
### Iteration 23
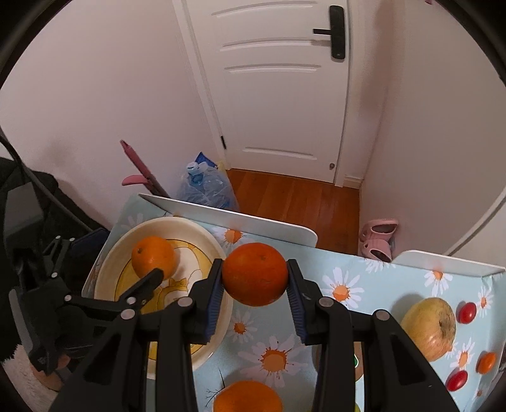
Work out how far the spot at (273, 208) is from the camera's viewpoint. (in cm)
119.6 centimeters
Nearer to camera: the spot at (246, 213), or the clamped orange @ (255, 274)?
the clamped orange @ (255, 274)

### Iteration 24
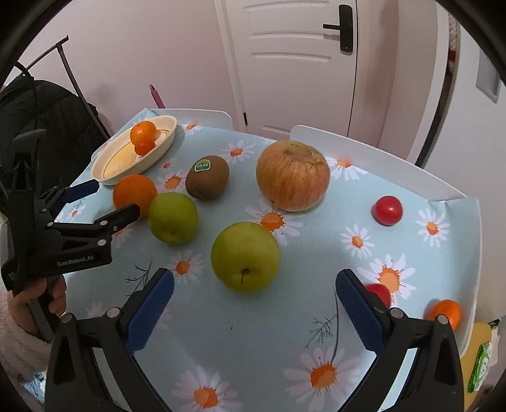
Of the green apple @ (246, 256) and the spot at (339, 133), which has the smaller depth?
the green apple @ (246, 256)
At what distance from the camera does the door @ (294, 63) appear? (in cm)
81.8 centimeters
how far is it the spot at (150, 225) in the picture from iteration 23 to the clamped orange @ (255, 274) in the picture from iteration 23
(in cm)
20.1 centimeters
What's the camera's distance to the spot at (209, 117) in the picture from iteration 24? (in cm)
31.1 centimeters
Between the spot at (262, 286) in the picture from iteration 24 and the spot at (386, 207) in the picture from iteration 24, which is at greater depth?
the spot at (386, 207) in the picture from iteration 24
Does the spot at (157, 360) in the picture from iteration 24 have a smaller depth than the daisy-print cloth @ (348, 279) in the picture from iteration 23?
yep
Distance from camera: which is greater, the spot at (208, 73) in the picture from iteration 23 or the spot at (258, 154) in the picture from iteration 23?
the spot at (258, 154) in the picture from iteration 23
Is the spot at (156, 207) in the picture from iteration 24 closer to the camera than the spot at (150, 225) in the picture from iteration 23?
yep
